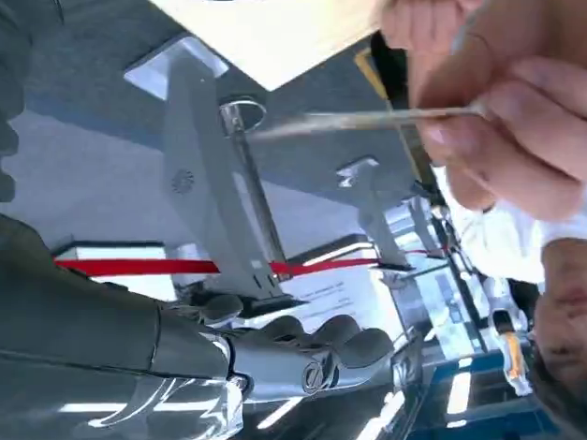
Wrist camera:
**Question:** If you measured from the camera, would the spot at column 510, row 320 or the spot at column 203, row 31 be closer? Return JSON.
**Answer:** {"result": "spot at column 203, row 31"}

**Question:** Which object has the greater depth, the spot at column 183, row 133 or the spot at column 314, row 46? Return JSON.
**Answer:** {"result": "spot at column 183, row 133"}

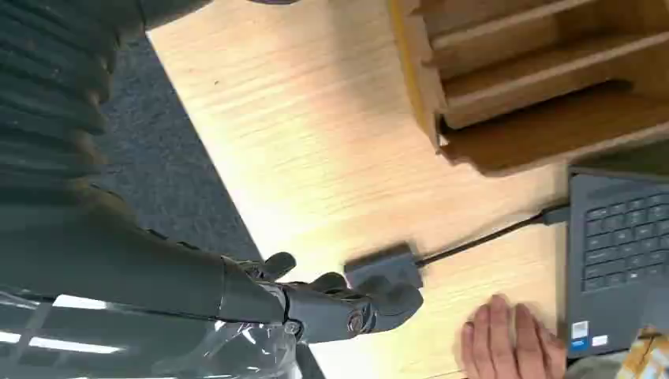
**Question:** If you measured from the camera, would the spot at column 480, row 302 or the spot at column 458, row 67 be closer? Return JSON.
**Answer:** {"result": "spot at column 458, row 67"}

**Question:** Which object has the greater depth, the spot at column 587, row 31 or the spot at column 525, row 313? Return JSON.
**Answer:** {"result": "spot at column 525, row 313"}

